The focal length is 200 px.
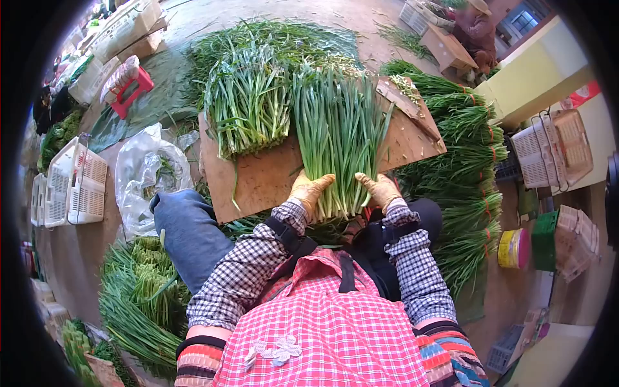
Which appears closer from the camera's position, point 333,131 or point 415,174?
point 333,131

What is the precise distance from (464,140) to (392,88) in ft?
1.449

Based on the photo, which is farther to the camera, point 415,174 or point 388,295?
point 415,174

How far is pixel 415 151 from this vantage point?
56.9 cm

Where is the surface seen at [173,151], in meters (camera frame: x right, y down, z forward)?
(-0.706, -0.241, 0.740)

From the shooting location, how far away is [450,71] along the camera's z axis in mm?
1288

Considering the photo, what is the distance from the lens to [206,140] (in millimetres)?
460

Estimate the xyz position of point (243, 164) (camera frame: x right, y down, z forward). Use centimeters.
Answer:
(-19.0, -9.2, 46.6)

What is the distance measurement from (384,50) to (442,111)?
0.940 m

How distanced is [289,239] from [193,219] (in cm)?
21.3

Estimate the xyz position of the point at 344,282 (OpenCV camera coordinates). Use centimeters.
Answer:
(4.3, 14.0, 32.3)

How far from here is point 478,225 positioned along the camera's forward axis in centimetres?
77.4

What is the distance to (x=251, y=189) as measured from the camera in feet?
1.515

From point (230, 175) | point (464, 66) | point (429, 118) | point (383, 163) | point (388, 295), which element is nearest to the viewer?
point (388, 295)

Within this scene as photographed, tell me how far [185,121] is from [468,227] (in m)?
1.553

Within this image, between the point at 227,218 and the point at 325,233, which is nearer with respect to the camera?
the point at 227,218

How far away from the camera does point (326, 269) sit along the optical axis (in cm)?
38.5

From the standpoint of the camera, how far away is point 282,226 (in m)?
0.348

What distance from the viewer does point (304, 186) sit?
1.301 feet

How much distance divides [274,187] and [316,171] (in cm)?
11.2

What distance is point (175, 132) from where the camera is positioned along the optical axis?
2.686 feet

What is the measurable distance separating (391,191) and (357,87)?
14.56 inches

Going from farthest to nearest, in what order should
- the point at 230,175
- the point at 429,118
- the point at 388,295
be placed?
the point at 429,118
the point at 230,175
the point at 388,295
